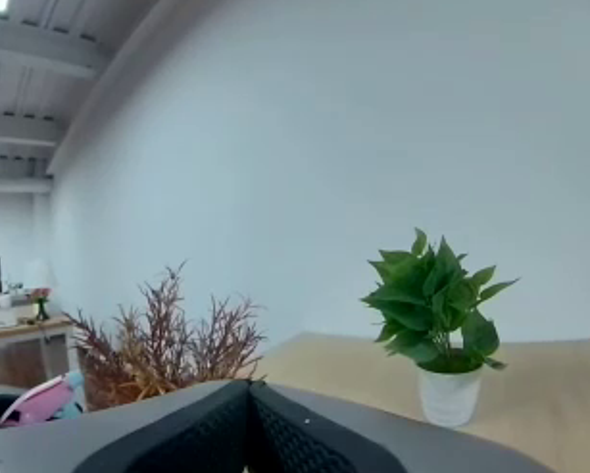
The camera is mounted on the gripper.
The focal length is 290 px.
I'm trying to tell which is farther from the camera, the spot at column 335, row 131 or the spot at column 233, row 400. the spot at column 335, row 131
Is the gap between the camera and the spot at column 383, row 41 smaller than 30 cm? no
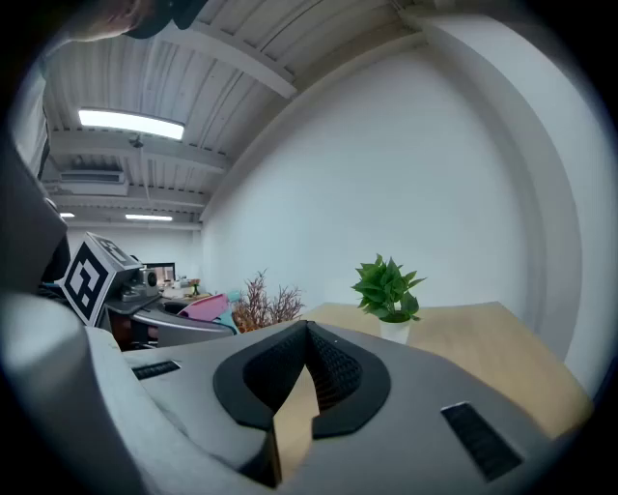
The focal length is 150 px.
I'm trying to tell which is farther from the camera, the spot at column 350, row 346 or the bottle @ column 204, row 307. the bottle @ column 204, row 307
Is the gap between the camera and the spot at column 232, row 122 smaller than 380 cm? yes
